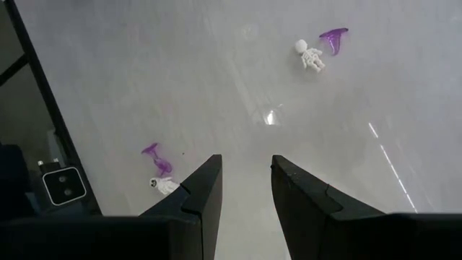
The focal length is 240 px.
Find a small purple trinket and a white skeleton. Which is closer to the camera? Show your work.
Small purple trinket: at (161, 162), depth ≈ 28.0 cm
White skeleton: at (310, 53), depth ≈ 21.6 cm
Depths: 21.6 < 28.0
Closer to the camera: white skeleton
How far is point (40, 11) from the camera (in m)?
0.336
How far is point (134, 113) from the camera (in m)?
0.290
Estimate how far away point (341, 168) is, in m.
0.218
